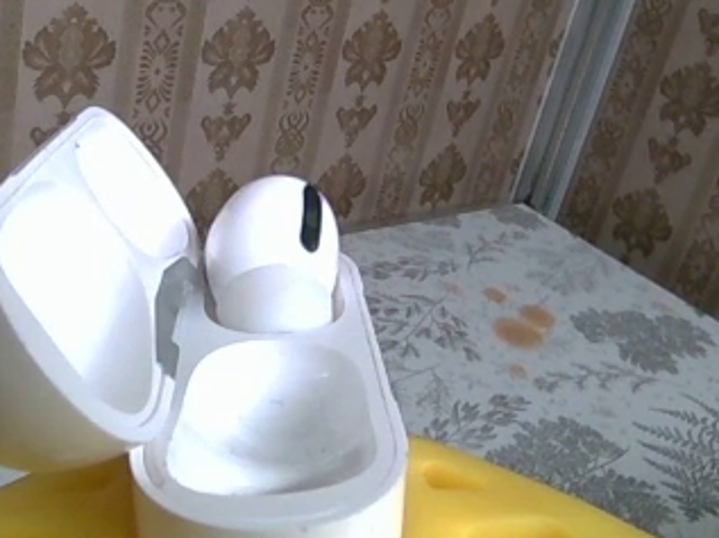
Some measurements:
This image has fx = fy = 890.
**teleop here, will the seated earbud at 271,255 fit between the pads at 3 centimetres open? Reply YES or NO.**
YES

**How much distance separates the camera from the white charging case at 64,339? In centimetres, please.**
6.6 centimetres

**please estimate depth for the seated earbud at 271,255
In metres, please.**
0.085 metres

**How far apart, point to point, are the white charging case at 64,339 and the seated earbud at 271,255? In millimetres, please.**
25 millimetres

